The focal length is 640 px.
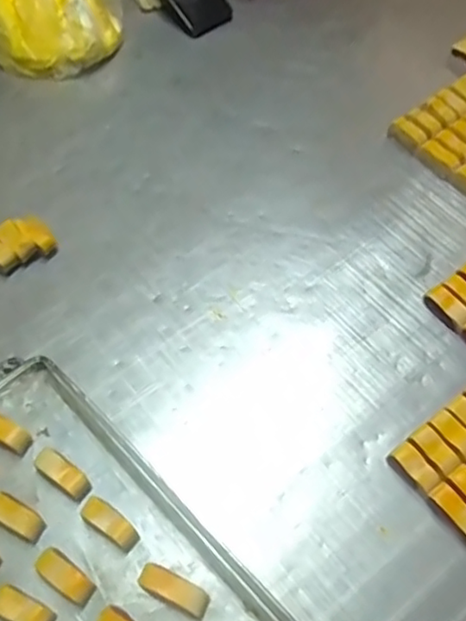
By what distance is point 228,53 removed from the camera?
3.048ft

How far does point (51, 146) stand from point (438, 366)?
55.9cm

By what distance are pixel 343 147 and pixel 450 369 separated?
332 mm

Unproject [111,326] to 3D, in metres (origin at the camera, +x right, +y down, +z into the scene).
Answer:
(-0.133, 0.019, 0.704)

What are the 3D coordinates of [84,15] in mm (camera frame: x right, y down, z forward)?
(-197, -388, 885)

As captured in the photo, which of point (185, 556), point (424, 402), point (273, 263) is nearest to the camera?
point (185, 556)

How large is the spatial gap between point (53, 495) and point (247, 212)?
0.404m

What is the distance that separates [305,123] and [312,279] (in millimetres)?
240

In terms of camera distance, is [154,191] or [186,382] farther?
[154,191]

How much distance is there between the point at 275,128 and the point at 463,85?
0.249 metres

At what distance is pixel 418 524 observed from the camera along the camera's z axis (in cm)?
57.7

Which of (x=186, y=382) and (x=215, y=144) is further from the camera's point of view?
(x=215, y=144)

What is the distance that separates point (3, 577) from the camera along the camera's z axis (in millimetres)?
539

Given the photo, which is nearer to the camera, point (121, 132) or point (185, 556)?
point (185, 556)

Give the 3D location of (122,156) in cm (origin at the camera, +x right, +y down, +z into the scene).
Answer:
(-14.2, -19.7, 84.6)

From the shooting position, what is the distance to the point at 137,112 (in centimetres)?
88.4

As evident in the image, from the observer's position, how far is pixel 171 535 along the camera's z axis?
0.559 m

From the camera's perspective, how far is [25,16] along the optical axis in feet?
2.916

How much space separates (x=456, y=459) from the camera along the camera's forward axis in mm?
590

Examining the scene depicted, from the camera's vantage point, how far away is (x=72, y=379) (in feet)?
2.184

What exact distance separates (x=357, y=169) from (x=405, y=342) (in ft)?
0.830

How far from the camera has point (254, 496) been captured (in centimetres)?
60.7

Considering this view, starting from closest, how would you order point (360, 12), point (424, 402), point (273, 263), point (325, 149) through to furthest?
point (424, 402), point (273, 263), point (325, 149), point (360, 12)
